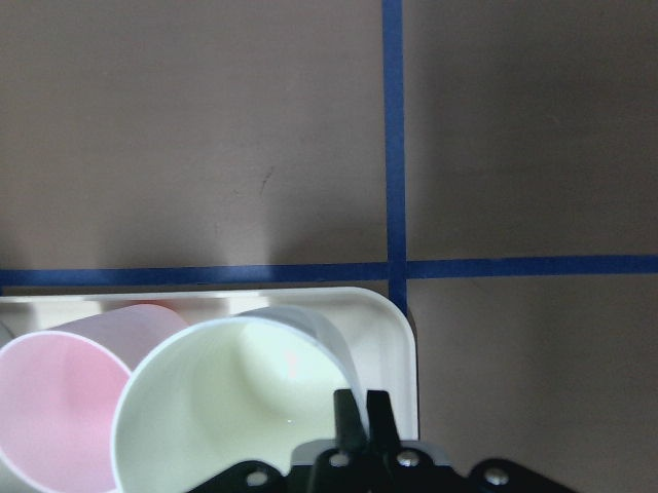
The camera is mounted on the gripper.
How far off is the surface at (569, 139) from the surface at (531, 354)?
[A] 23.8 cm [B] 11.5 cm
[B] 11.5 cm
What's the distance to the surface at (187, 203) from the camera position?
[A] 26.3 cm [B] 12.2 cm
[A] 26.3 cm
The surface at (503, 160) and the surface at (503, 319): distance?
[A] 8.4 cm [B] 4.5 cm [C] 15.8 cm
[A] 8.4 cm
